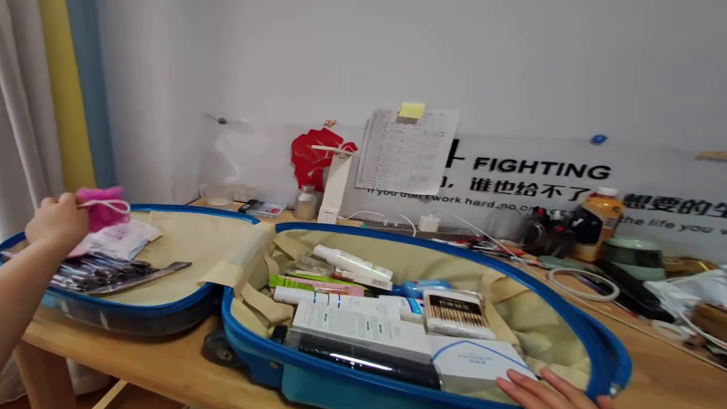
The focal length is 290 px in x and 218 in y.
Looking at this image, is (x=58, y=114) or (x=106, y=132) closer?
(x=58, y=114)

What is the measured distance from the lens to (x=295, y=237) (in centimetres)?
56.5

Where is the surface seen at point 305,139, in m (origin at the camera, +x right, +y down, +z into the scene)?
(-0.168, -0.254, 0.806)

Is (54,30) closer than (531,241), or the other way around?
(54,30)

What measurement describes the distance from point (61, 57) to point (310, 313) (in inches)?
32.81

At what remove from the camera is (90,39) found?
1.546ft

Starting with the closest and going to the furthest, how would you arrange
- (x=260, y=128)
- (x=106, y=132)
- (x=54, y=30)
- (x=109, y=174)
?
(x=54, y=30), (x=106, y=132), (x=109, y=174), (x=260, y=128)

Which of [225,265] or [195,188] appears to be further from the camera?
[195,188]

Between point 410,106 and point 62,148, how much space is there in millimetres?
880

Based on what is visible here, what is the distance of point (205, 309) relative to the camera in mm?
378

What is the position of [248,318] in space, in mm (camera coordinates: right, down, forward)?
(-139, 178, 353)

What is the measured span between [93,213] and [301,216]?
536mm

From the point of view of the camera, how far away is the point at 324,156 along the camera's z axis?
0.83 meters

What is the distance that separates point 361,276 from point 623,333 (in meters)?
0.41

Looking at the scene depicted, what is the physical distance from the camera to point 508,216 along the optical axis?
900mm

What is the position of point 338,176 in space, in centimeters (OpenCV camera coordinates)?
(-7.4, -10.8, 82.6)

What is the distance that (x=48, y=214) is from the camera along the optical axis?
32.2 centimetres

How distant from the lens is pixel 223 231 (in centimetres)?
55.1

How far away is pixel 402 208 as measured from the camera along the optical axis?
909 mm

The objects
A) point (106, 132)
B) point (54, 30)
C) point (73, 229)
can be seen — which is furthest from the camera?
point (106, 132)

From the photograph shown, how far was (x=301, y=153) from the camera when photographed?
2.708 ft

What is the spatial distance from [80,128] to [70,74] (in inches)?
6.59

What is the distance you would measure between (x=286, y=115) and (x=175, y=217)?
916 millimetres
